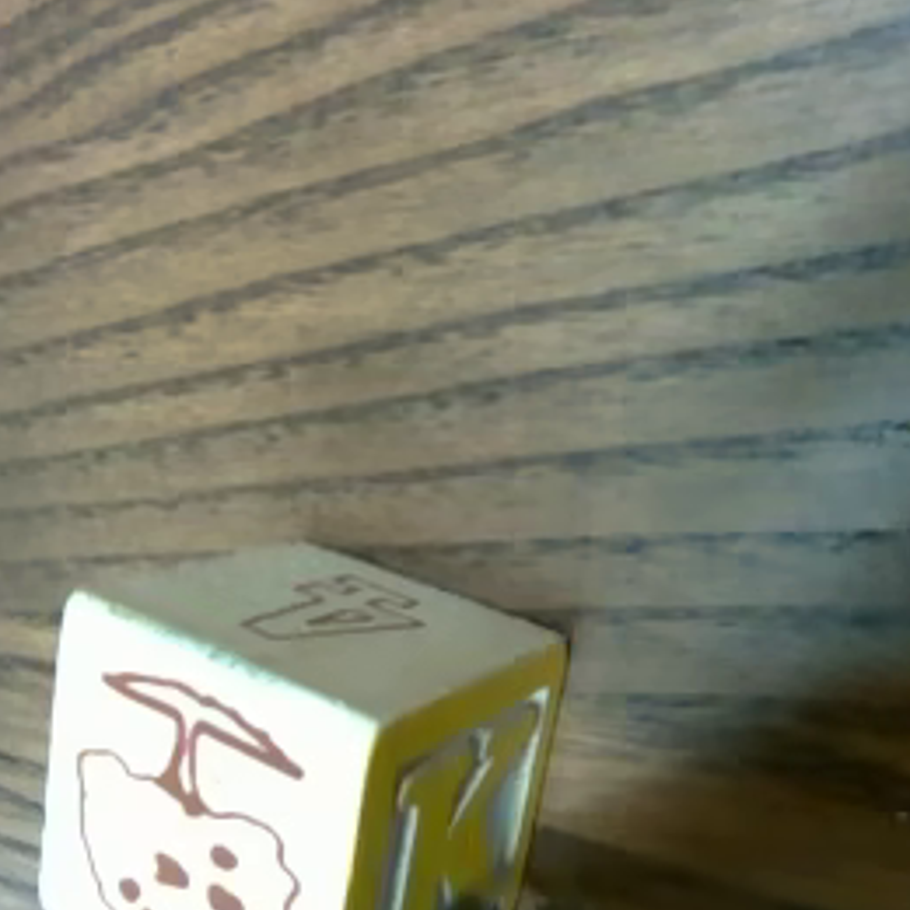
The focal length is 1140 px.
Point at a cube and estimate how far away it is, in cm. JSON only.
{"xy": [309, 705], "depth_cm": 7.7}
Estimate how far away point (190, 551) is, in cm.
12.2
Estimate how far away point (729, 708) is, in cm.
9.4
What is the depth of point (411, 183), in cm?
10.2
